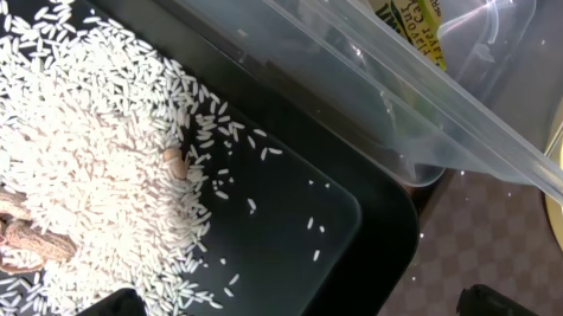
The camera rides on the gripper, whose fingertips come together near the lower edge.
The black tray at 308,302 is located 115 millimetres from the end effector's fingertips.
